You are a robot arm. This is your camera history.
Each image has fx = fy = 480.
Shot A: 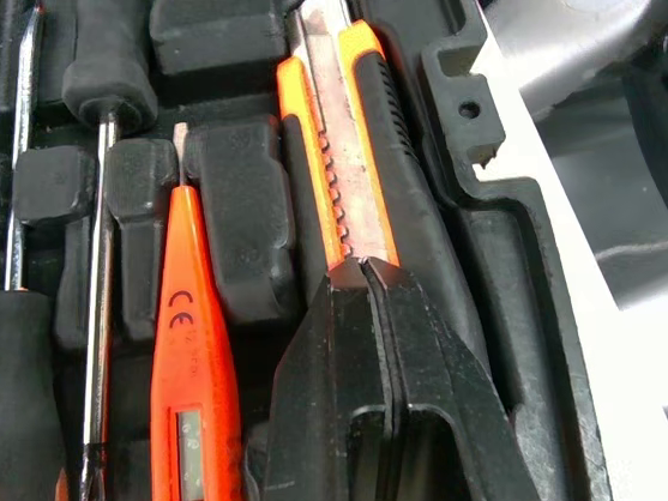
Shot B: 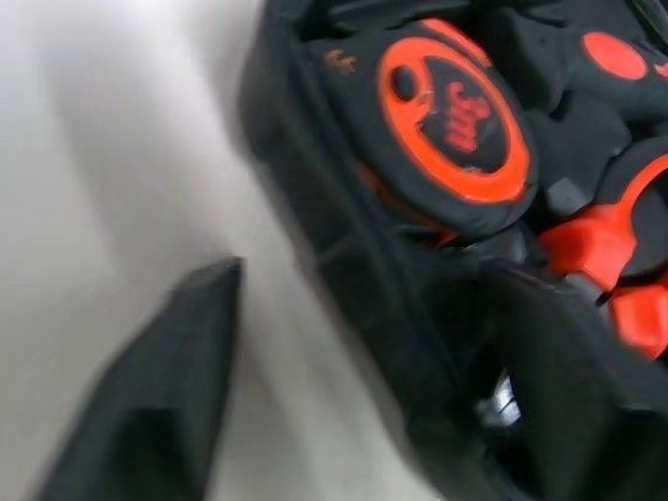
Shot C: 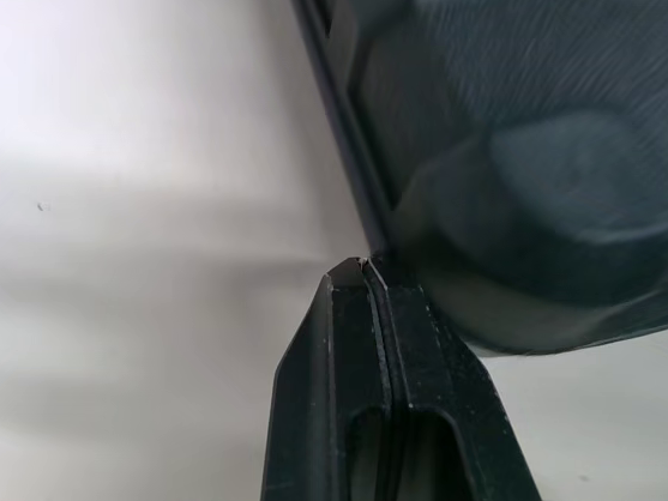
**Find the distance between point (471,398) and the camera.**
Around 2.4 inches.

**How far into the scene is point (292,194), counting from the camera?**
Around 4.8 inches.

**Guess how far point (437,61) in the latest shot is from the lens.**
Around 2.9 inches.

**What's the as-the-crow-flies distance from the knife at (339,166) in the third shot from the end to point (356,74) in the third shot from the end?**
Around 0.9 inches.

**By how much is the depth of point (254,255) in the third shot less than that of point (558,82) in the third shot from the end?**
7.8 inches.

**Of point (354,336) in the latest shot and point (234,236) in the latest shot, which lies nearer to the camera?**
Point (354,336) in the latest shot.

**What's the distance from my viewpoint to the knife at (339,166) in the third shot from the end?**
Around 4.4 inches.

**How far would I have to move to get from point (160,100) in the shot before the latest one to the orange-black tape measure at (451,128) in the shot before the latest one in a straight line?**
Around 2.6 inches.

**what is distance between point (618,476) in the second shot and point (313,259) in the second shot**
Around 2.7 inches.

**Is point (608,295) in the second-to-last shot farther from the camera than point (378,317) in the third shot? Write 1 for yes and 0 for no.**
1

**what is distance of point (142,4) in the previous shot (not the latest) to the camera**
Around 4.5 inches.

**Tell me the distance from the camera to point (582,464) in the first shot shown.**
Around 3.3 inches.

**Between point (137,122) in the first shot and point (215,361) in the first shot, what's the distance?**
Around 2.7 inches.

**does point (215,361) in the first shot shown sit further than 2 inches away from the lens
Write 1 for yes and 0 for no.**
1

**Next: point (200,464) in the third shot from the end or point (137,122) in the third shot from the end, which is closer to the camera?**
Point (200,464) in the third shot from the end.

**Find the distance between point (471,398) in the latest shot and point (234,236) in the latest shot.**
Around 3.0 inches.

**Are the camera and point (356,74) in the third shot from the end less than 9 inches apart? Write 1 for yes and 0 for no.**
1

